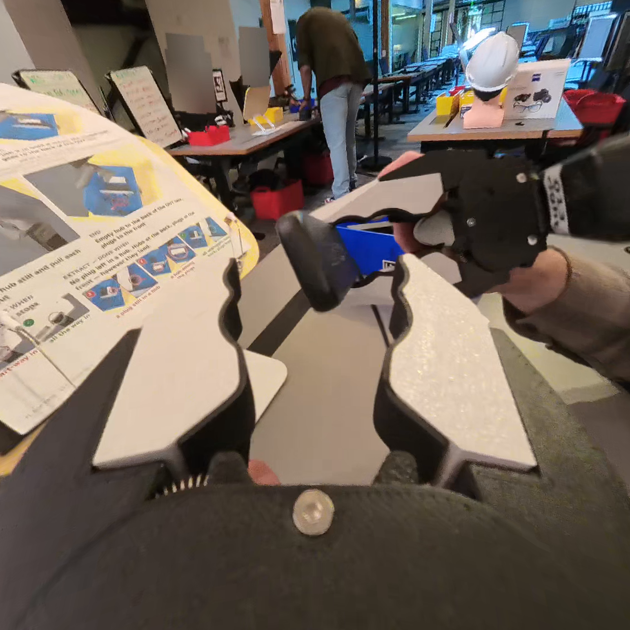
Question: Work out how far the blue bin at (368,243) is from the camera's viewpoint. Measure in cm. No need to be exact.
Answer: About 58 centimetres from the camera.

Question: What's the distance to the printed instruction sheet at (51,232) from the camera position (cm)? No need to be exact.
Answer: Close to 29 centimetres.

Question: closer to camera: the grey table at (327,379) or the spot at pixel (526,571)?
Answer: The spot at pixel (526,571) is nearer the lens.

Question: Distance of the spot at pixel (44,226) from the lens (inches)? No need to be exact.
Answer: Roughly 12 inches from the viewpoint.

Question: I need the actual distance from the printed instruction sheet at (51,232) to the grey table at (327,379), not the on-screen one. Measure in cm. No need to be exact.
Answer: About 35 centimetres.

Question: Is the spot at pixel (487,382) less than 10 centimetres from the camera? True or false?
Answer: true

